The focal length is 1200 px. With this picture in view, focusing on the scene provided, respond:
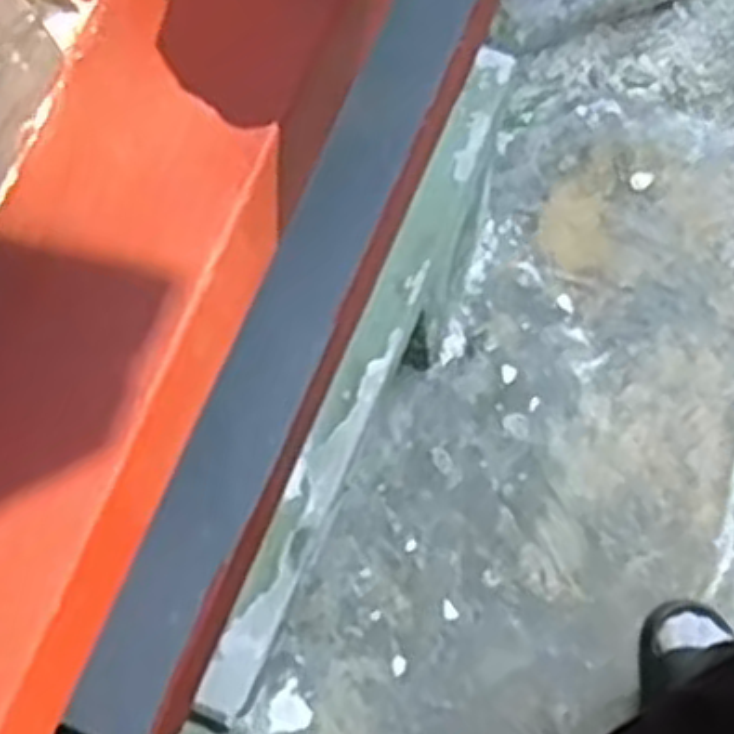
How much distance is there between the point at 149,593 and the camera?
0.697 m

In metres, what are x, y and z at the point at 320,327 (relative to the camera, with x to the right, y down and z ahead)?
(-0.028, -0.024, 0.725)

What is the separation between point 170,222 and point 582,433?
1108mm

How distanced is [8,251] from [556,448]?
43.94 inches

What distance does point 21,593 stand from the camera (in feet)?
1.397

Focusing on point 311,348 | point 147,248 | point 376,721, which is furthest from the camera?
point 376,721

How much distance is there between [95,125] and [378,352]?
555 mm

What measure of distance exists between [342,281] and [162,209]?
0.292 metres

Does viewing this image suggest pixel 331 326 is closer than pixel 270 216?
No

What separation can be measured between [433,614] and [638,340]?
1.397 ft

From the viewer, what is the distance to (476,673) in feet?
4.754

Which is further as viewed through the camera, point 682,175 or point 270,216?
point 682,175

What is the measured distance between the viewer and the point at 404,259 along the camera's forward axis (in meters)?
1.006

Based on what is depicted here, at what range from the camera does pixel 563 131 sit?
1.531 metres

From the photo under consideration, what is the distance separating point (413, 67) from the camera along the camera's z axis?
0.732m

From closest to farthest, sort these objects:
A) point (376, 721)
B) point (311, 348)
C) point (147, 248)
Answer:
point (147, 248) → point (311, 348) → point (376, 721)

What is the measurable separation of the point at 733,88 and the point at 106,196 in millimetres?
1317

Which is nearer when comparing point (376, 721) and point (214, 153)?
point (214, 153)

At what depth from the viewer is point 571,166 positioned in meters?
1.526

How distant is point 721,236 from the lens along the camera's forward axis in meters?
1.484

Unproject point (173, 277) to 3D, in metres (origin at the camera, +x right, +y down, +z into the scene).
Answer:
(-0.070, -0.033, 0.441)

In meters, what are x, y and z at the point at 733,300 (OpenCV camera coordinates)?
(0.463, -0.085, 1.493)

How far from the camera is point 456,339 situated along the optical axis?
1.515 metres
